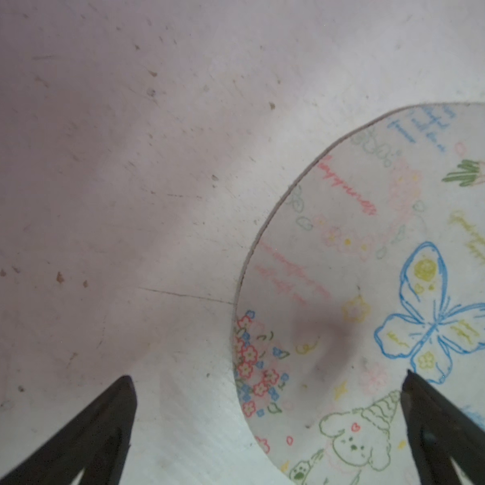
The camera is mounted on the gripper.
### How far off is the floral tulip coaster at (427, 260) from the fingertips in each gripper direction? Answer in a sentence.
Along the gripper's own axes, the floral tulip coaster at (427, 260) is offset from the fingertips by 7.1 centimetres right, 2.7 centimetres up and 3.9 centimetres forward.

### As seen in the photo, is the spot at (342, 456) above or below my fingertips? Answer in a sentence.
The spot at (342, 456) appears below the fingertips in the photo.

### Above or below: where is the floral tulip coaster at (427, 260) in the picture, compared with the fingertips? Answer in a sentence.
The floral tulip coaster at (427, 260) appears above the fingertips in the picture.

